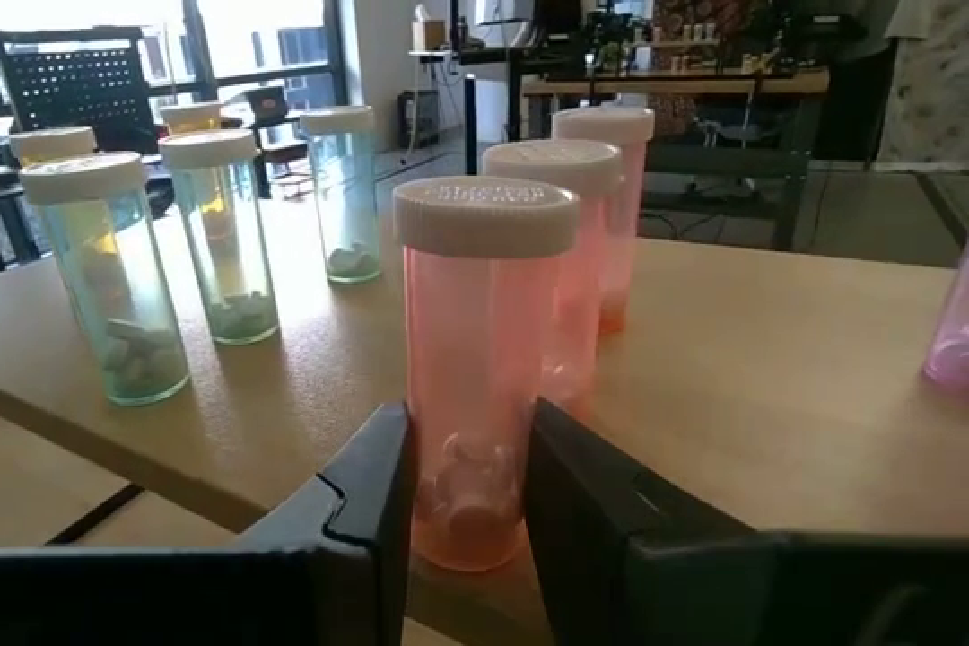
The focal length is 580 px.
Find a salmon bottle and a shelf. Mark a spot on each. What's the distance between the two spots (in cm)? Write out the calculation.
Salmon bottle: pixel (485, 366), depth ≈ 8.4 cm
Shelf: pixel (759, 388), depth ≈ 14.3 cm
Difference in the image plane ≈ 7.6 cm
Depth difference = 14.3 − 8.4 = 5.9 cm
Total distance = √(difference in the image plane² + depth difference²) = √(7.6² + 5.9²) = 9.6 cm
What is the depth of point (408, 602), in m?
0.098
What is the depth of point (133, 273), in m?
0.143
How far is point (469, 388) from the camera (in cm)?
8.6
